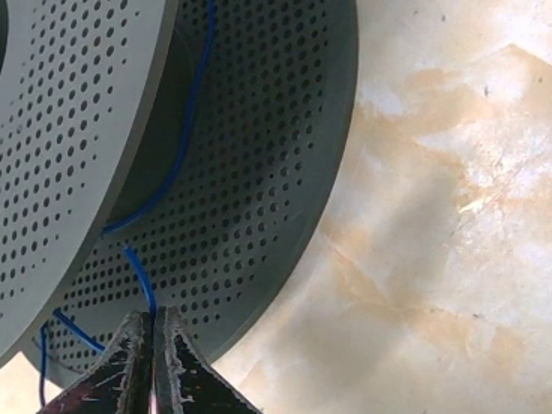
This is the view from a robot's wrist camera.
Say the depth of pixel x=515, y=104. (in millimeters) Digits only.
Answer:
150
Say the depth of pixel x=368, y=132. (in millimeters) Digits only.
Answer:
172
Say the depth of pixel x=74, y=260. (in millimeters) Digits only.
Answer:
124
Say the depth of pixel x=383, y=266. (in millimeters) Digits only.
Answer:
162
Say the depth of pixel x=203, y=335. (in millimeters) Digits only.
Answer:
185
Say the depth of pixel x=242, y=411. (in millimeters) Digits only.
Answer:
87
